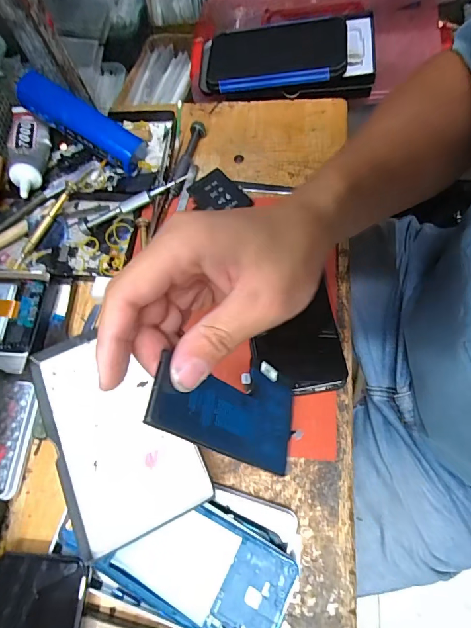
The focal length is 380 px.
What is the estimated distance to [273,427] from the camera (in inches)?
9.29

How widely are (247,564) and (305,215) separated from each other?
0.819 feet

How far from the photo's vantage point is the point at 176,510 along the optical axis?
0.943 feet

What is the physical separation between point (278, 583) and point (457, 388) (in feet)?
0.736

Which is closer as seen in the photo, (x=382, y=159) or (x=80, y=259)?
(x=382, y=159)

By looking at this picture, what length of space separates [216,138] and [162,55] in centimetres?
26.9

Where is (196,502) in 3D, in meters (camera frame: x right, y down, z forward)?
(-0.030, 0.146, 0.286)

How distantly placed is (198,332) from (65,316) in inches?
9.47

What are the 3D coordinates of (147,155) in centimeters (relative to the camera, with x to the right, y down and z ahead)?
(-9.9, -17.8, 44.3)

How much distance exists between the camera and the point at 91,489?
295 millimetres

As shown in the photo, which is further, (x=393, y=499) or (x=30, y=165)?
(x=393, y=499)

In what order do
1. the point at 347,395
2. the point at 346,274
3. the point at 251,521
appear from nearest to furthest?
the point at 251,521 → the point at 347,395 → the point at 346,274

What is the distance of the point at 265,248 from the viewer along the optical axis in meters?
0.193

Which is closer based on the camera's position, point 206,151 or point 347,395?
point 347,395

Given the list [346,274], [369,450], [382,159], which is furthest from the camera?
[369,450]

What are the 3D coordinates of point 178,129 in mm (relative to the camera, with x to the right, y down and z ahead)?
(-64, -208, 447)

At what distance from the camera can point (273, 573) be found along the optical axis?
270 mm

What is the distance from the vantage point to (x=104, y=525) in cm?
28.3

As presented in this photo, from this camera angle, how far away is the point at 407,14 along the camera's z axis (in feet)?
1.648

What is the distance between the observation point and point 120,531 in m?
0.281

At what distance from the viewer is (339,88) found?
0.457 m

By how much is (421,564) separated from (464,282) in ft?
1.124
